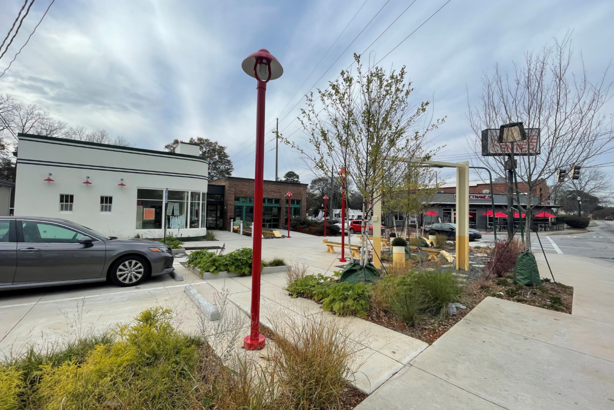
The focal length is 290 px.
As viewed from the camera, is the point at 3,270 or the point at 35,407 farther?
the point at 3,270

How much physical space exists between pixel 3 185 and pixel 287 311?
26.9m

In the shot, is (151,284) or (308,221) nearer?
(151,284)

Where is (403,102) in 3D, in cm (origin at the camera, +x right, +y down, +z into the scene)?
(194, -206, 580)

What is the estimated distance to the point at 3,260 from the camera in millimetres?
5047

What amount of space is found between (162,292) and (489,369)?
557 cm

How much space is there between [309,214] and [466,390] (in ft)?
200

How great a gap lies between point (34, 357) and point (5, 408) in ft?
2.84

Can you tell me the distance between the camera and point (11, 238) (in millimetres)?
5211

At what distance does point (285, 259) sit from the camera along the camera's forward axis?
420 inches

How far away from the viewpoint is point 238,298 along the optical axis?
5.38m

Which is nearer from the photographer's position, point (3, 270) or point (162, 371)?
point (162, 371)

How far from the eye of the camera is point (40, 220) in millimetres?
5520

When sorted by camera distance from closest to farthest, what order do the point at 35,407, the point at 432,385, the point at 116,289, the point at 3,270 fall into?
the point at 35,407 < the point at 432,385 < the point at 3,270 < the point at 116,289

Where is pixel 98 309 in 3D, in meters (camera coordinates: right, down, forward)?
(-3.42, 1.71, 4.75)

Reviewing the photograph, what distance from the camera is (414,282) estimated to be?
5000 millimetres

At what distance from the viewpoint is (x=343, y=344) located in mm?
2740

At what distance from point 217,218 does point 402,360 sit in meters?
24.5

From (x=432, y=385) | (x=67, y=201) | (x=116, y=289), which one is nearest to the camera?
(x=432, y=385)

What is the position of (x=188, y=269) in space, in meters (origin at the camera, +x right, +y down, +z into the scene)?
(-3.36, 1.84, 8.20)

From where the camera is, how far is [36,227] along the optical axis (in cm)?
543

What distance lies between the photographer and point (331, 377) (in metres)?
2.39

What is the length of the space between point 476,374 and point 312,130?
15.8 ft
